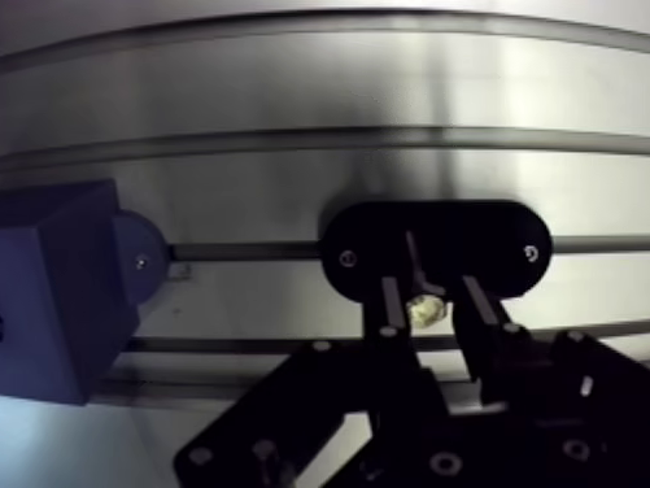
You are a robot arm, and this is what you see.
larger camera distance point <456, 465> or point <561, 278> - point <561, 278>
point <453, 149> observed depth - 8.1 inches
range to point <258, 310> - 9.2 inches
